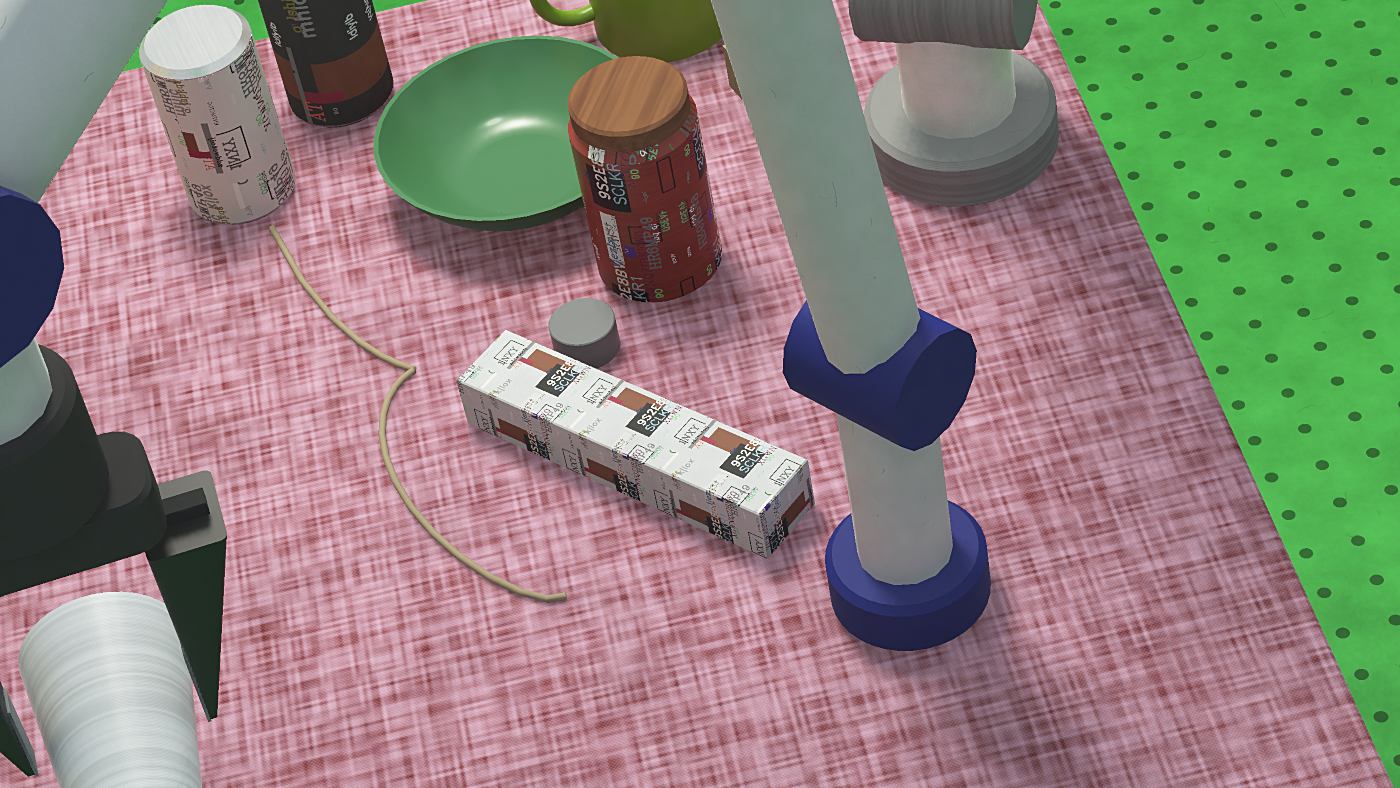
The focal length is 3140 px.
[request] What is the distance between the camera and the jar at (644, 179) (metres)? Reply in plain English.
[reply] Maybe 1.71 meters.
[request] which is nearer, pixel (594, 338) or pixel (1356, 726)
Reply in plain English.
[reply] I'd say pixel (1356, 726).
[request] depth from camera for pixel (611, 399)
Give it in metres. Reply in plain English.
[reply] I'd say 1.69 meters.
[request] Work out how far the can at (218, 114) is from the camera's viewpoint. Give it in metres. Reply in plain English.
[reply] Its depth is about 1.82 meters.
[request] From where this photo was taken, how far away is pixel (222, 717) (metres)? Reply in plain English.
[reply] The camera is 1.62 meters from pixel (222, 717).
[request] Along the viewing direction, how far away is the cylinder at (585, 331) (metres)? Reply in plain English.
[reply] Close to 1.75 meters.
